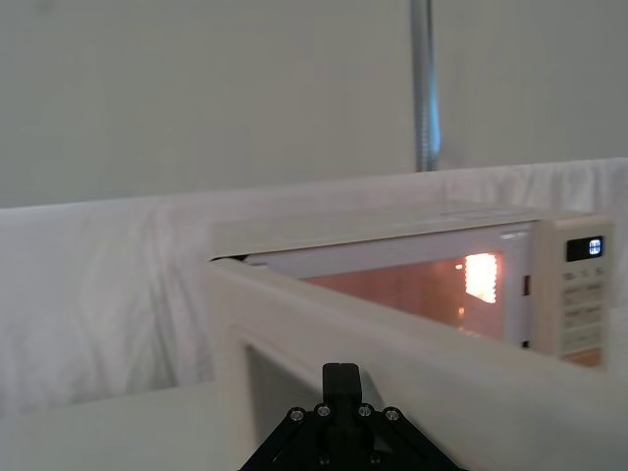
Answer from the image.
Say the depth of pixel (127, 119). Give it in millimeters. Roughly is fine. The camera is 842 millimeters from pixel (127, 119).
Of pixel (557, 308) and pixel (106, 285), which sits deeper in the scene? The farther one is pixel (106, 285).
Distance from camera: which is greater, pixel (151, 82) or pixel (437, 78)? Pixel (437, 78) is the farther one.
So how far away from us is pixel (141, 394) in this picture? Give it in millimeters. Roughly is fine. Somewhere near 612 millimeters.
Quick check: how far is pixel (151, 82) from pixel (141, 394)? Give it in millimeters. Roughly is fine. Just about 636 millimeters.
